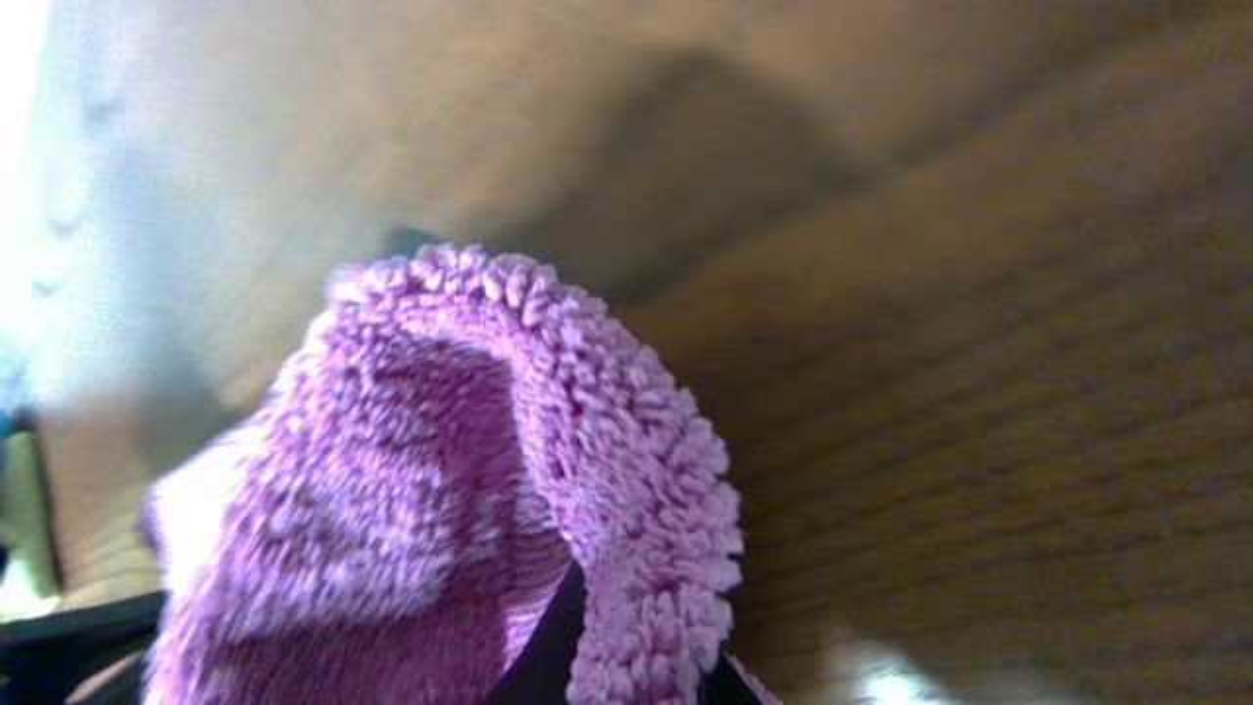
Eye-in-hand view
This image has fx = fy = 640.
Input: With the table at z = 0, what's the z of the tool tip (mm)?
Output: 18 mm
